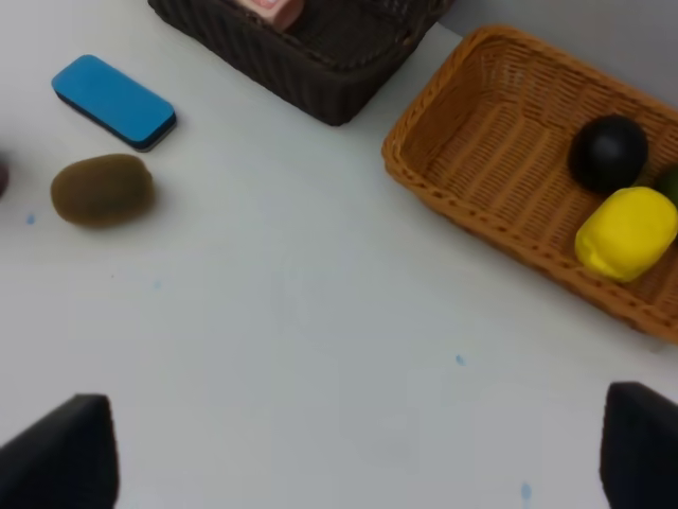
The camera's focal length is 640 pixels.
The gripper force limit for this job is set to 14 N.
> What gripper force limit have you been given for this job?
14 N
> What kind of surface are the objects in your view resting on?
They are resting on a smooth white surface with a few small blue marks.
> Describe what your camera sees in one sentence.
A white surface holds a tan woven basket with a yellow item and a dark round item in it, a dark basket, a blue block-shaped object with a black base and a brown oval object, with dark gripper tips at the lower corners.
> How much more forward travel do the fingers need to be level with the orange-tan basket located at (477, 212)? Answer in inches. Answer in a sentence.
Measured along the approach axis, the fingertips are short of the orange-tan basket located at (477, 212) by 14.1 in.
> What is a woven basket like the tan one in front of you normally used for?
It is normally used for holding or carrying things.
